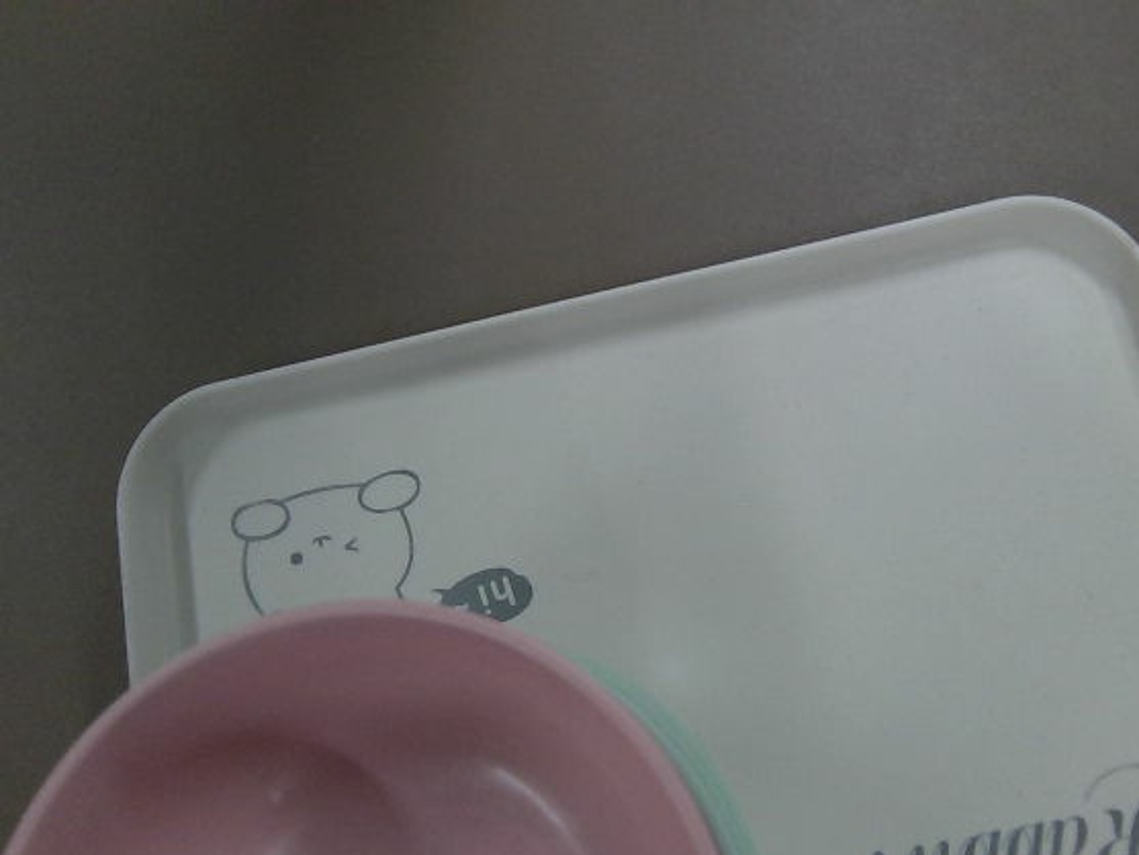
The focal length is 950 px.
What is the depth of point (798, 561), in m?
0.267
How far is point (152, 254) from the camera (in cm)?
31.4
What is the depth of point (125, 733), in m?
0.190
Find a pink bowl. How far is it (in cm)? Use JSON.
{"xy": [391, 821], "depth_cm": 21.9}
